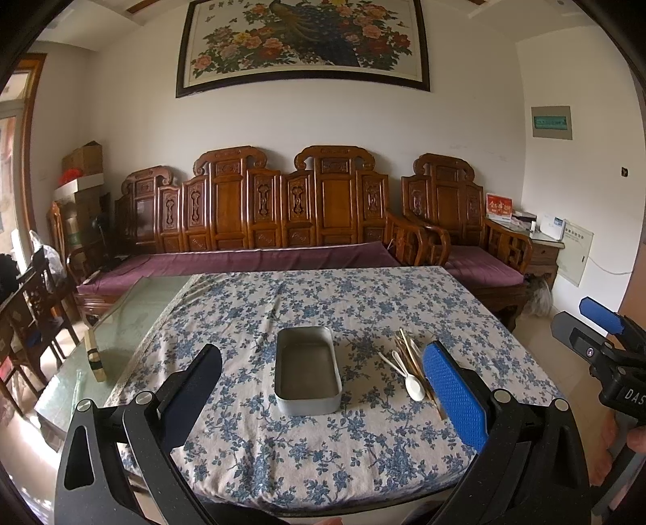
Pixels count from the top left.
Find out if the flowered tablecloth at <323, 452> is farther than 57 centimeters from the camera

Nope

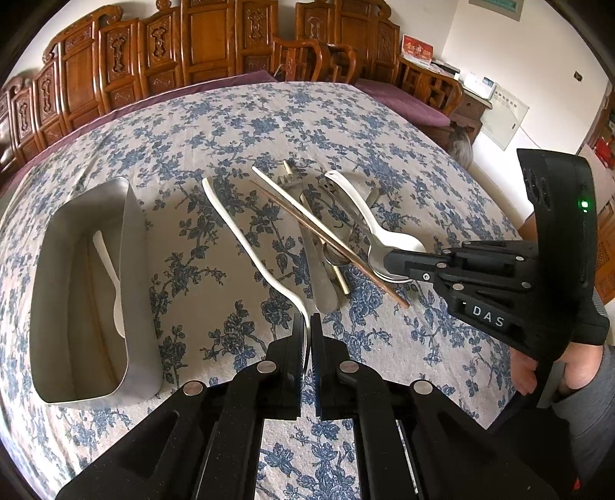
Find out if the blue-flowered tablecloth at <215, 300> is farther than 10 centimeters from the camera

Yep

